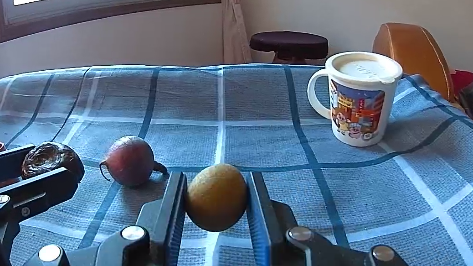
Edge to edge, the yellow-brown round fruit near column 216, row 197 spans 28 mm.
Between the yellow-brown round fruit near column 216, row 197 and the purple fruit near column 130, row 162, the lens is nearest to the yellow-brown round fruit.
